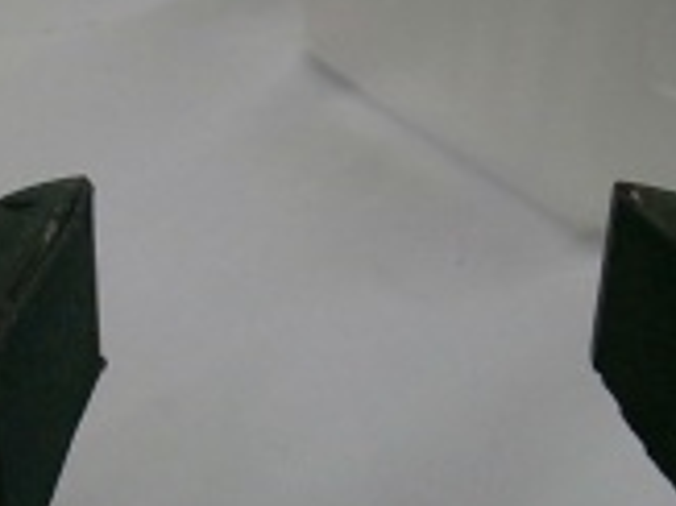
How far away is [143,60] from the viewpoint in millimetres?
285

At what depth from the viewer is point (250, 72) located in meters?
0.284

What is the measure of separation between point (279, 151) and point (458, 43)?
6.0 cm

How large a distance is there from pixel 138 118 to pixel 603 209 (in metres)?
0.133

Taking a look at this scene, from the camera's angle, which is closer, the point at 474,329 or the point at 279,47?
the point at 474,329

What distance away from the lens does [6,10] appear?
0.303 metres

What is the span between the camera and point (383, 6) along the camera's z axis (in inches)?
9.61

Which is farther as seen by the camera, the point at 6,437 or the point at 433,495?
the point at 433,495

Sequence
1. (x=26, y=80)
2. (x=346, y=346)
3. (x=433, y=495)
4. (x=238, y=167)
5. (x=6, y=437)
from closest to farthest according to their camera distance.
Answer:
(x=6, y=437), (x=433, y=495), (x=346, y=346), (x=238, y=167), (x=26, y=80)

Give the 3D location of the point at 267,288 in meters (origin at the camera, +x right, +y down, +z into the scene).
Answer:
(-0.018, 0.008, 0.220)

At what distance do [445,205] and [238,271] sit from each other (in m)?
0.060

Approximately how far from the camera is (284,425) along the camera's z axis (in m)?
0.193

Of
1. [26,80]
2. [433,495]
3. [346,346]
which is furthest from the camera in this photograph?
[26,80]

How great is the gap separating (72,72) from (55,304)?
0.213m

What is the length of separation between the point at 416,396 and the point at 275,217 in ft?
0.211

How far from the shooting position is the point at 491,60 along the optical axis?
8.88 inches

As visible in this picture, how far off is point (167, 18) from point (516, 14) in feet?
0.459

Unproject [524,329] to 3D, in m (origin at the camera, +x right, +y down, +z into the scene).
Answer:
(0.043, 0.018, 0.216)

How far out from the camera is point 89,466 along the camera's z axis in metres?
0.183

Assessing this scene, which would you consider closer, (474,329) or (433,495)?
(433,495)

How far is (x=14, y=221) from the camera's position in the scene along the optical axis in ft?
0.285

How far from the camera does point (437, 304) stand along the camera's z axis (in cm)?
21.9

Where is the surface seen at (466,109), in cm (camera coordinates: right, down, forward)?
(3.4, -3.9, 24.4)
